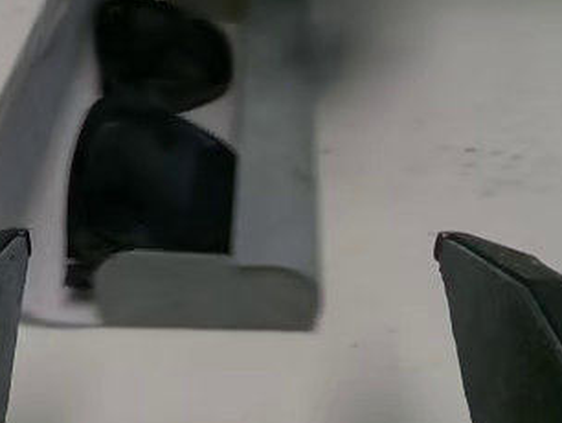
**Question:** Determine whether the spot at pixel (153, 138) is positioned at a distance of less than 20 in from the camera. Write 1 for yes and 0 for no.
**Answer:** 1

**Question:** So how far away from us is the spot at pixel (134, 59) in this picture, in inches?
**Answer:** 9.9 in

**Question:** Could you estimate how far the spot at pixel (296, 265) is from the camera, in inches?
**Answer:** 6.8 in

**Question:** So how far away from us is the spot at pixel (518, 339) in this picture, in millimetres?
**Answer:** 100 mm

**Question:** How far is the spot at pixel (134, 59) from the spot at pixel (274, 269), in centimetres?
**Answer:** 11.7 cm

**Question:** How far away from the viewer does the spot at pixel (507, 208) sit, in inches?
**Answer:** 8.4 in

